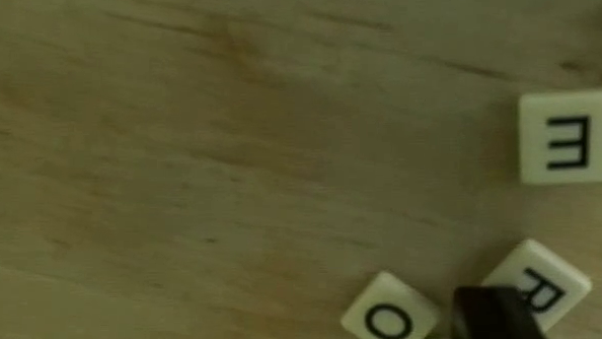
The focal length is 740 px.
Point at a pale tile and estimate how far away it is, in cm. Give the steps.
Location: (571, 118)
Edges: (568, 92), (568, 183)
Size in the image = 183 - 92 = 91 px
Actual size ≈ 1.8 cm
Distance from the camera = focal length * actual size / size in the image = 740 * 1.8 / 91 = 14.6 cm
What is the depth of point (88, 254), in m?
0.190
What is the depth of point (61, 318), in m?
0.203
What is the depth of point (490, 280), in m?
0.172
